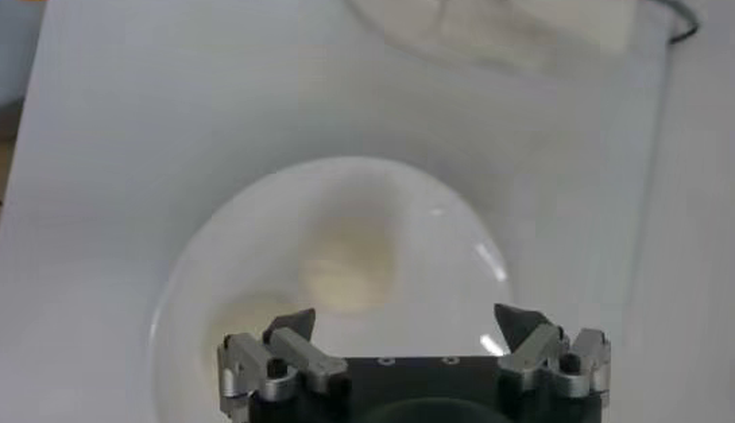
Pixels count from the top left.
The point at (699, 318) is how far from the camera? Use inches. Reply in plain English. The range from the camera to the point at (699, 318) is 17.1in.
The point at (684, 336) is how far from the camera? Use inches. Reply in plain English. The range from the camera to the point at (684, 336) is 17.5in.
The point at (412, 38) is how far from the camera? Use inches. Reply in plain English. The range from the camera to the point at (412, 38) is 15.4in.
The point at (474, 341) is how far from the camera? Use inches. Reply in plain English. The range from the camera to the point at (474, 341) is 16.2in.
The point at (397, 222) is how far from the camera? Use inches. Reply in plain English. The range from the camera to the point at (397, 222) is 15.2in.
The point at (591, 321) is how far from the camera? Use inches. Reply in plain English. The range from the camera to the point at (591, 321) is 18.9in.
